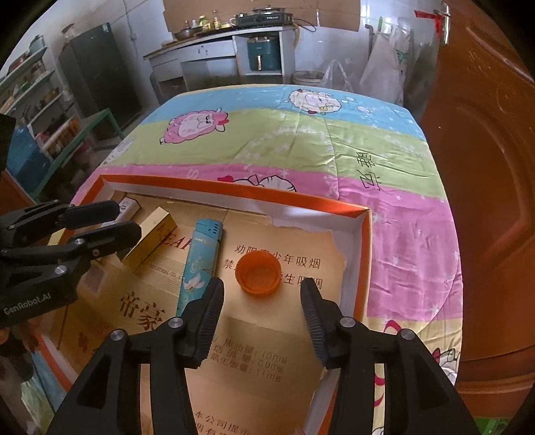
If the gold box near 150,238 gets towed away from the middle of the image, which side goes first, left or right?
left
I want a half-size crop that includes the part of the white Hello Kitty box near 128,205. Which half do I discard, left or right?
right
